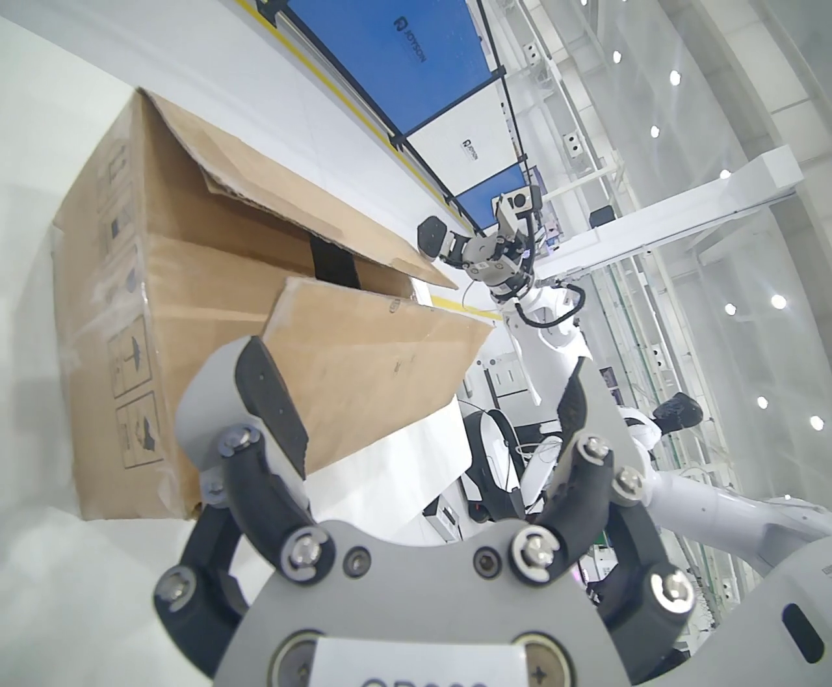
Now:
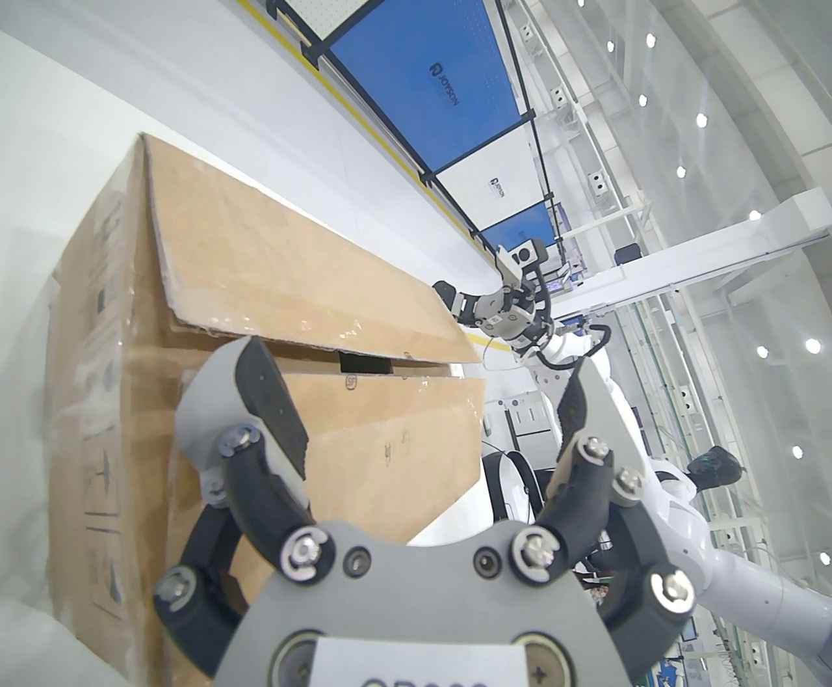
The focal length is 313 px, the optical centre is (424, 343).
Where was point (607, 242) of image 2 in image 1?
[582, 205]
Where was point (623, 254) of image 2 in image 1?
[598, 217]
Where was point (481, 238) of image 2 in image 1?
[456, 204]
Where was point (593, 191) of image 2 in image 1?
[569, 153]
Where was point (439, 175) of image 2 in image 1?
[410, 138]
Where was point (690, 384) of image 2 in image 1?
[662, 342]
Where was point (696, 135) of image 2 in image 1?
[669, 93]
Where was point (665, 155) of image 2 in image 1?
[639, 115]
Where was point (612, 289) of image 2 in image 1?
[587, 252]
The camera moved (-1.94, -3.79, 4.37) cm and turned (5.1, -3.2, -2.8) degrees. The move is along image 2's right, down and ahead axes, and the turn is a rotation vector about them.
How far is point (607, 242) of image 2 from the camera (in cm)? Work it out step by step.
Same point in image 1: (582, 205)
Lens distortion: small
Without the rotation = (582, 205) rotated by (-5.1, 3.2, 2.8) degrees = (605, 242)
Shift in x = 605 - 607 = -2 px, too small to triangulate
Estimated depth ~ 551.4 cm
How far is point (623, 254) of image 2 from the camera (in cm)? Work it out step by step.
Same point in image 1: (598, 217)
Lens distortion: small
Without the rotation = (598, 217) rotated by (-5.1, 3.2, 2.8) degrees = (621, 254)
Shift in x = 621 - 623 = -2 px, too small to triangulate
Estimated depth ~ 542.1 cm
